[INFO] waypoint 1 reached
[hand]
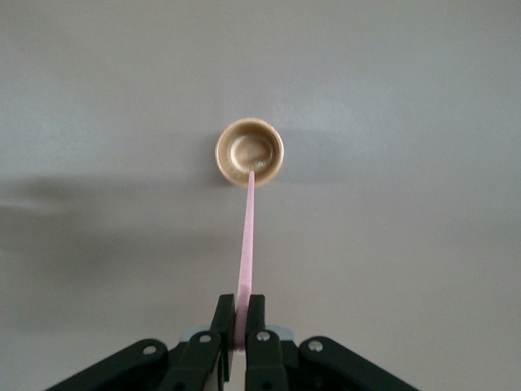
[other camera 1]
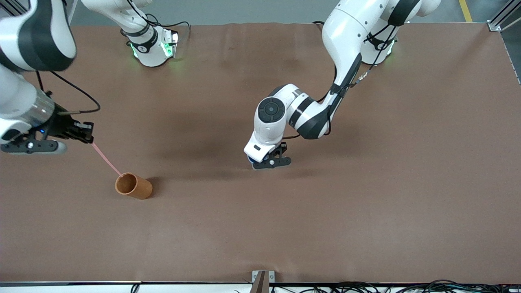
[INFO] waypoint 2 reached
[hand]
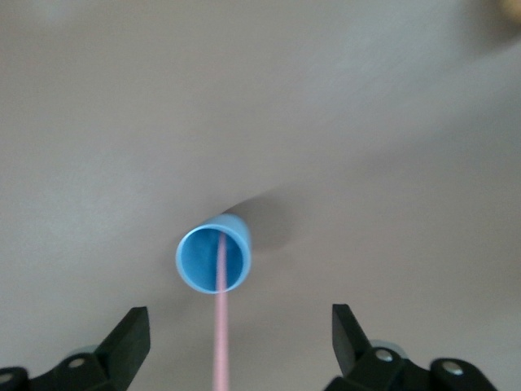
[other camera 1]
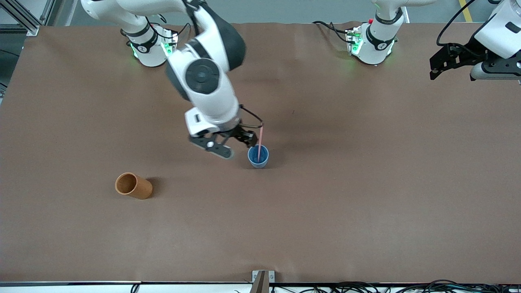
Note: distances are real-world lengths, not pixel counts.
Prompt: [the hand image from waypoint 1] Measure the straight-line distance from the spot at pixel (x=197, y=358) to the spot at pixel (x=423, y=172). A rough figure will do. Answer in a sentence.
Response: The distance is about 490 mm.

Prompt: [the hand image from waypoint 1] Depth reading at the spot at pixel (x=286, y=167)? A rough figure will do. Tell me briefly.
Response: Around 498 mm.

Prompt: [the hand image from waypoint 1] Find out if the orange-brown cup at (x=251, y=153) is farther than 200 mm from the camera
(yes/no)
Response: Yes

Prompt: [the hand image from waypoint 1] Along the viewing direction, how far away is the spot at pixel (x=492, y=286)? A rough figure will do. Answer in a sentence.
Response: That's 524 mm.

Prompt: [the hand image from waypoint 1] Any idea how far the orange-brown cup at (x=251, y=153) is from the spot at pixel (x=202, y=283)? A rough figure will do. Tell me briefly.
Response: Somewhere around 232 mm.

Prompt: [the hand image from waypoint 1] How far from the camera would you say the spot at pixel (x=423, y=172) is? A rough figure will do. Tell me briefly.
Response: About 497 mm from the camera.

